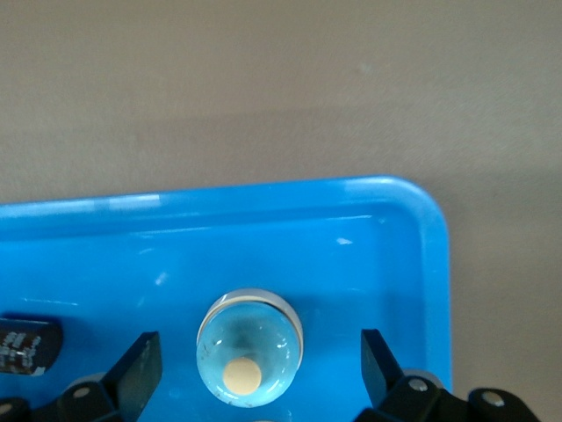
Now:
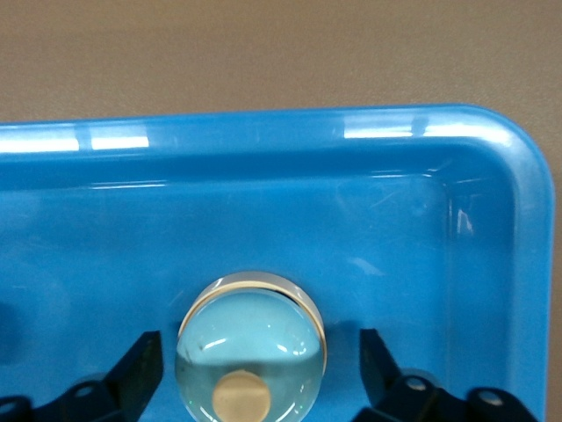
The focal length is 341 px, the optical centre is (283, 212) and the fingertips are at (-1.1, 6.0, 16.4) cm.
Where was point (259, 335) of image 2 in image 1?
[254, 334]
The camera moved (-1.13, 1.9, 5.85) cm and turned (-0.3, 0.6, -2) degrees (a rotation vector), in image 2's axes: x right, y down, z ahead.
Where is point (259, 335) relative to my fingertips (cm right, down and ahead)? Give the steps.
Match in image 1: (254, 334)
Lens distortion: small
Without the rotation = (254, 334) rotated by (0.3, -0.6, 2) degrees = (246, 331)
Disparity in x = 246 - 259 = -13 px
Pixels from centre = 246 - 283 = -37 px
Depth = (focal length × move right - pixels from centre × move ahead) / disparity = (341 × (-1.13) - (-37) × 5.85) / (-13) = (-385.33 - (-216.45)) / (-13) = -168.88 / (-13) = 13.0 cm
Right of the camera = (x - centre x) × depth / focal length = (259 - 283) × 13.0 / 341 = -0.9 cm
Down from the camera = (y - centre y) × depth / focal length = (335 - 212) × 13.0 / 341 = 4.7 cm
From the fingertips = (right, down, depth) - fingertips = (-0.9, 4.7, 13.0) - (-1.1, 6.0, 16.4) = (0.2, -1.3, -3.4) cm
Between the fingers? maybe
